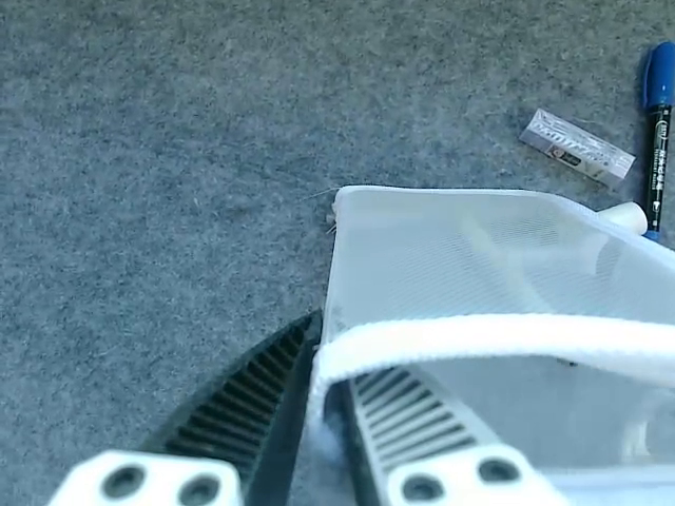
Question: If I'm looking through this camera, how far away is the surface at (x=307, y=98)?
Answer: 30.7 cm

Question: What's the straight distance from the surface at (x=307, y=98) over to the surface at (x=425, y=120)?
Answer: 7.7 cm

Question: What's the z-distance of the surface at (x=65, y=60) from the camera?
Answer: 33.2 cm

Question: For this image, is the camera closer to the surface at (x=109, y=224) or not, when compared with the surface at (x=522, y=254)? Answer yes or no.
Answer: no

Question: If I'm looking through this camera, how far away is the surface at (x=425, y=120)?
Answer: 29.6 cm

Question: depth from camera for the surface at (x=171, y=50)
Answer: 32.4 cm

